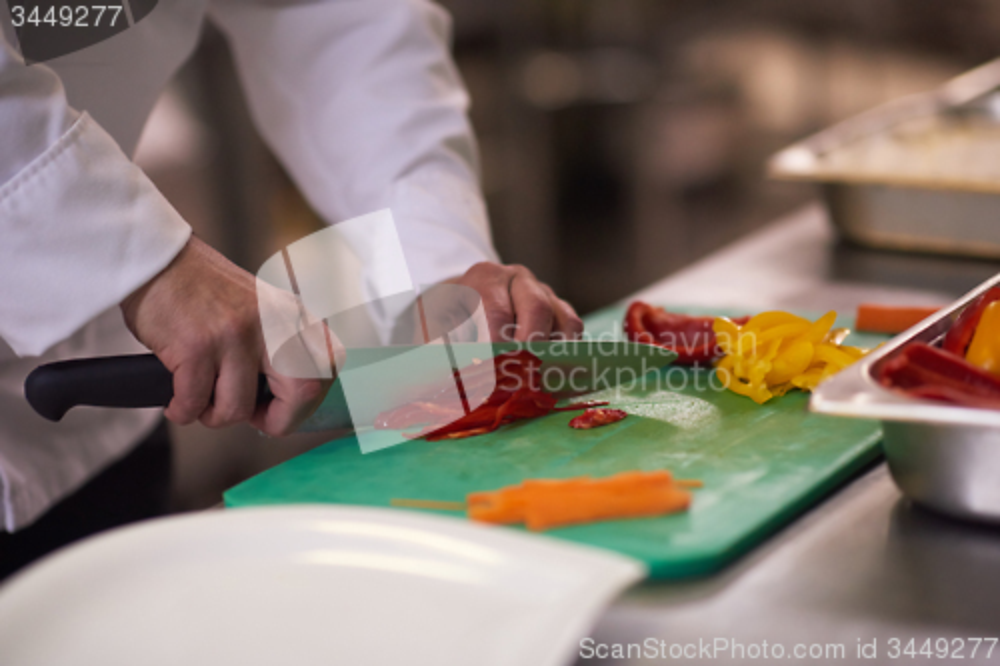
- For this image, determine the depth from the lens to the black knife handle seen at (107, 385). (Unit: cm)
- approx. 79.1cm
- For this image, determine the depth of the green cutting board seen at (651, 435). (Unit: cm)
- approx. 82.3cm
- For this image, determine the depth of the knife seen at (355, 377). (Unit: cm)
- approx. 84.9cm
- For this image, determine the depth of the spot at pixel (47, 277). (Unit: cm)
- approx. 79.6cm
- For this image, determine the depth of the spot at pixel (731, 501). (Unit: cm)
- approx. 73.5cm
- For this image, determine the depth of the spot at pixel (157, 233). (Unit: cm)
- approx. 79.9cm
